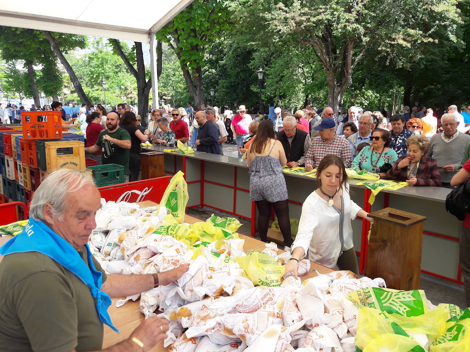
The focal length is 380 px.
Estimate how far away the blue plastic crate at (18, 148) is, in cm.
538.3
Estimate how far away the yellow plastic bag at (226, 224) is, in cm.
322.1
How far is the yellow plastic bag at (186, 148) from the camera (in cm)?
767.2
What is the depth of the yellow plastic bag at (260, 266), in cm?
227.3
